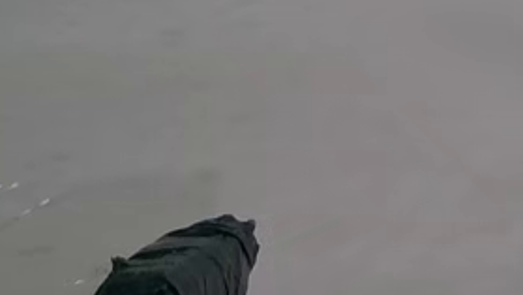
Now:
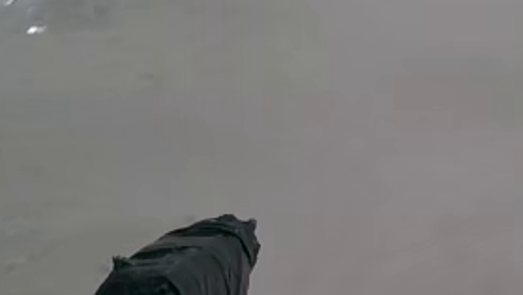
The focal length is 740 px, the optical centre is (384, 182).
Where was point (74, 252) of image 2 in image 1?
[78, 208]
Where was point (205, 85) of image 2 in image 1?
[220, 44]
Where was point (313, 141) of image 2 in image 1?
[333, 102]
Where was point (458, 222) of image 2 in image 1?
[487, 185]
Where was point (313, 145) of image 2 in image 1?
[333, 106]
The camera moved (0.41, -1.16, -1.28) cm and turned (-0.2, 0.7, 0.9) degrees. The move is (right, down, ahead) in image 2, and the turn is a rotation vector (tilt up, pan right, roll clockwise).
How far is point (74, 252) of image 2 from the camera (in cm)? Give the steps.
Match in image 1: (78, 208)
Lens distortion: small
Corrected for the turn = (78, 208) rotated by (0.2, -0.7, -0.9) degrees = (68, 210)
Shift in y = 210 - 252 = -42 px
Pixels from centre = 210 - 182 = 28 px
Depth = (focal length * move down - pixels from centre * move ahead) / shift = (740 * (-1.16) - 28 * (-1.28)) / (-42) = (-858.4 - (-35.84)) / (-42) = -822.56 / (-42) = 19.6 cm
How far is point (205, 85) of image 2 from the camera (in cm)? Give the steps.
Match in image 1: (220, 44)
Lens distortion: small
Corrected for the turn = (220, 44) rotated by (0.2, -0.7, -0.9) degrees = (208, 44)
Shift in y = 44 - 85 = -41 px
Pixels from centre = 44 - 182 = -138 px
Depth = (focal length * move down - pixels from centre * move ahead) / shift = (740 * (-1.16) - (-138) * (-1.28)) / (-41) = (-858.4 - 176.64) / (-41) = -1035.04 / (-41) = 25.2 cm
